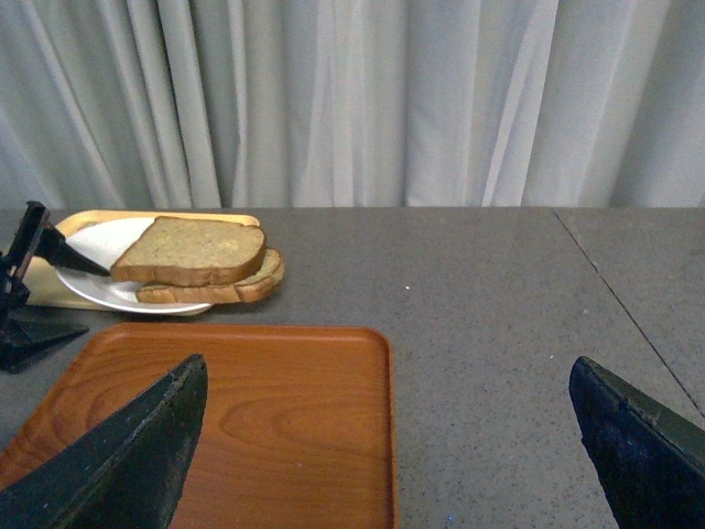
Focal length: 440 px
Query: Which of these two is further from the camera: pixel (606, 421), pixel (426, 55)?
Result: pixel (426, 55)
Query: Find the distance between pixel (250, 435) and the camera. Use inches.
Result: 13.9
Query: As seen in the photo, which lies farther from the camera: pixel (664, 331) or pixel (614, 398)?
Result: pixel (664, 331)
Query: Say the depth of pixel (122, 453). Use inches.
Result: 2.7
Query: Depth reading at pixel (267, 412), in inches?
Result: 14.6
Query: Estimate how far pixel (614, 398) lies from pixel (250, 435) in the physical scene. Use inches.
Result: 12.6
